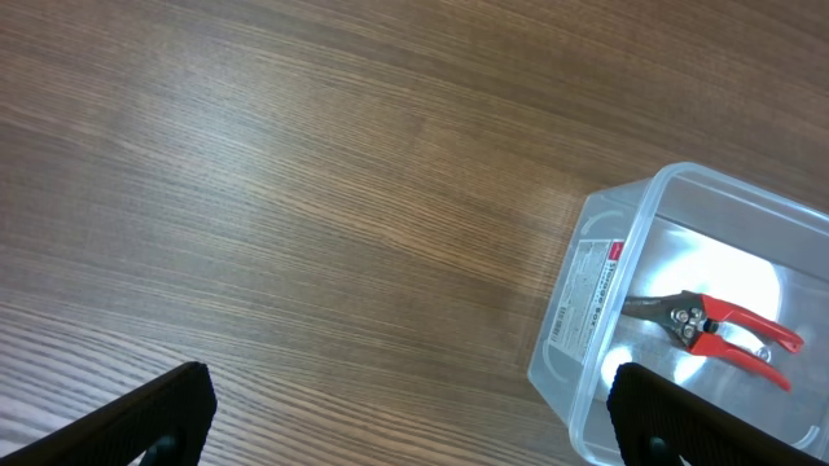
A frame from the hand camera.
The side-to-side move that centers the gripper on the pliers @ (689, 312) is 23 cm to the right.
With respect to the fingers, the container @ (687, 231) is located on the right.
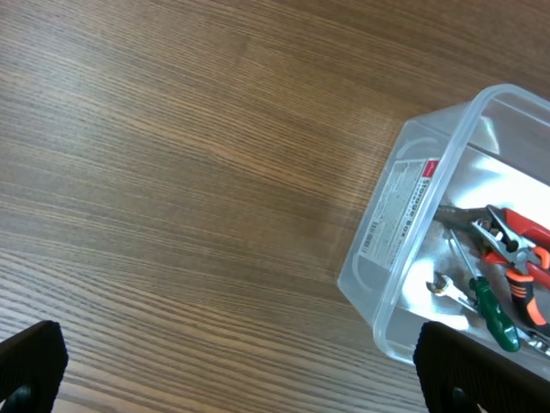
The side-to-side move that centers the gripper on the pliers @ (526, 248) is 25 cm to the right.
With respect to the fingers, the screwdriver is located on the right.
